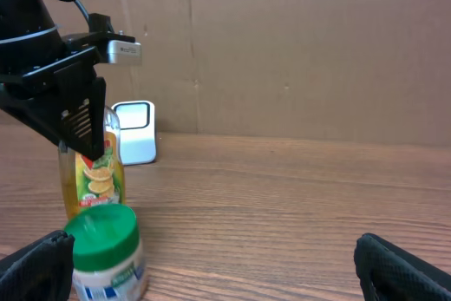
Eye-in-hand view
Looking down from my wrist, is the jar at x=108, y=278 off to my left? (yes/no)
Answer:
yes
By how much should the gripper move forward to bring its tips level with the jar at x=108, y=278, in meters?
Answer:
approx. 0.10 meters
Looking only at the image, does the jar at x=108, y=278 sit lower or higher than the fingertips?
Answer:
lower
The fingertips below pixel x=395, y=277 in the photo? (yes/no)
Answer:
no
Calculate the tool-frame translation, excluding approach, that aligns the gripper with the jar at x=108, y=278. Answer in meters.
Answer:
left 0.10 meters, down 0.13 meters
